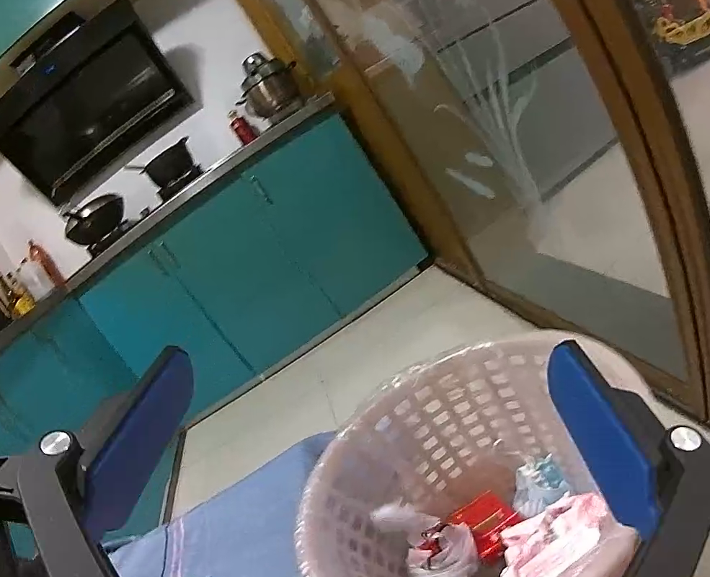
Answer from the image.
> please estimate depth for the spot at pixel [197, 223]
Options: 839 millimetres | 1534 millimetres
1534 millimetres
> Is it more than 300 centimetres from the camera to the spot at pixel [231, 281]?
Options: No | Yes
No
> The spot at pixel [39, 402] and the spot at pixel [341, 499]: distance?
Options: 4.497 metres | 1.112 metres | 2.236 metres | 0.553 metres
1.112 metres
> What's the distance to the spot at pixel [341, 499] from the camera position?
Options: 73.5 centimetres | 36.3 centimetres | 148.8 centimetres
36.3 centimetres
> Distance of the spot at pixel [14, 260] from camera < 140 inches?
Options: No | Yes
Yes
